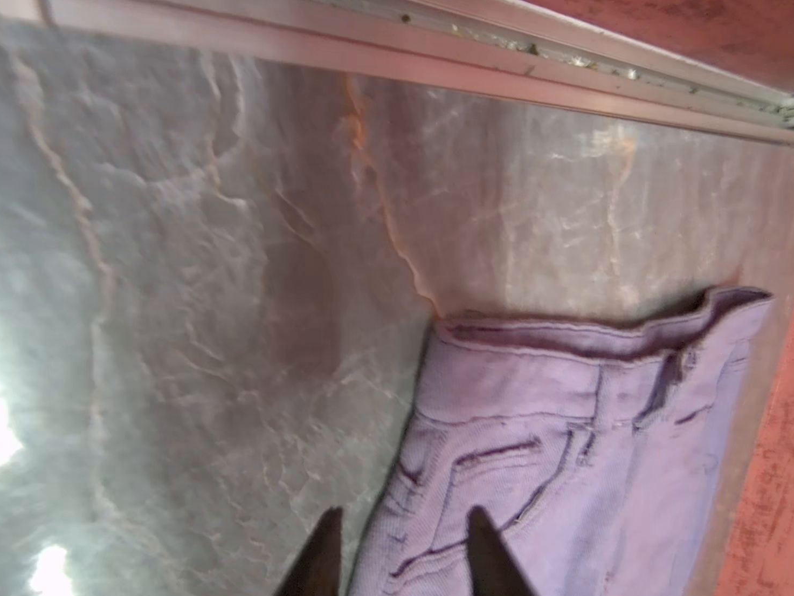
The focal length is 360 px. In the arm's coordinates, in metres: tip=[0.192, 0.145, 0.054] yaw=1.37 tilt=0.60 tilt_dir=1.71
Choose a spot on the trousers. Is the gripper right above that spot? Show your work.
Trousers: at (568, 425)
Where the gripper would land: (339, 440)
Offset right in the image ≈ 0.116 m
Offset up in the image ≈ -0.024 m (as if seen from straight overhead; perspective puts the point's pixel above the landing spot)
Image right, in the arm's axes = (cos(yaw), sin(yaw)) = (cos(1.37), sin(1.37)) = (0.199, 0.980)
Image up, in the arm's axes = (-sin(yaw), cos(yaw)) = (-0.980, 0.199)
Move = offset right × image right + offset up × image up = 0.116 × (0.199, 0.980) + (-0.024) × (-0.980, 0.199) = (0.047, 0.109) m
New position = tip + move = (0.192, 0.145) + (0.047, 0.109) = (0.239, 0.254) m
Distance to move = √(0.047² + 0.109²) = 0.119 m
Lined up (within 0.02 m)? 0.119 ≥ 0.02, so no
